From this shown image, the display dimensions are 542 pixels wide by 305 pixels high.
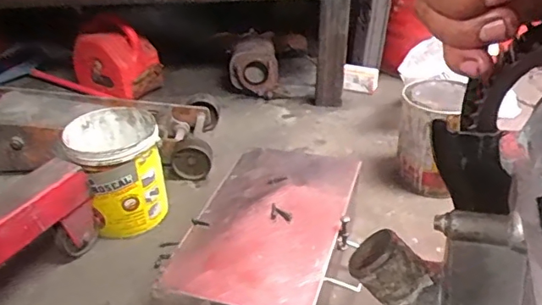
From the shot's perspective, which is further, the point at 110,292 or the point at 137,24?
the point at 137,24

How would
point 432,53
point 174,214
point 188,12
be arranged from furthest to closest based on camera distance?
point 188,12 > point 432,53 > point 174,214

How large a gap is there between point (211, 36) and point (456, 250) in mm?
1413

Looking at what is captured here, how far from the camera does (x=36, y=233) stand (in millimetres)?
862

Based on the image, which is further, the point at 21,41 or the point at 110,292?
the point at 21,41

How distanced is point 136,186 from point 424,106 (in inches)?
23.03

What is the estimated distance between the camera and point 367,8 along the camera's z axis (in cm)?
148.4

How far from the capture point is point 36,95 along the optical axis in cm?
123.7

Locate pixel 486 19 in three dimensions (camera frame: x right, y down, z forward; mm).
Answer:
(94, -58, 229)

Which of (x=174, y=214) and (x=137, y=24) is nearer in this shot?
(x=174, y=214)

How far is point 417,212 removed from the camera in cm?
107.1

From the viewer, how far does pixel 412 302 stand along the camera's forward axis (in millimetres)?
286

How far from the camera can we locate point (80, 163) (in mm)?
928

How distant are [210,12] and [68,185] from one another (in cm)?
79.5

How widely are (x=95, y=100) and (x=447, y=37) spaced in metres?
1.172

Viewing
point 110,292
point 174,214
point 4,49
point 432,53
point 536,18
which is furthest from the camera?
point 4,49

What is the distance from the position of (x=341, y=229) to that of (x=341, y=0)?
2.078 ft

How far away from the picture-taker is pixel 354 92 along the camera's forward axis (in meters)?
1.534

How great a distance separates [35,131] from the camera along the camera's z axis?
45.84 inches

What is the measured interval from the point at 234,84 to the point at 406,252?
4.115ft

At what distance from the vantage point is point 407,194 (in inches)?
44.08

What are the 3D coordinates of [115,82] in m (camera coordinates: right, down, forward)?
(-0.450, -0.202, 1.522)

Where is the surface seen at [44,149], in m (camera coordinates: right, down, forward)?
(-0.505, -0.007, 1.170)
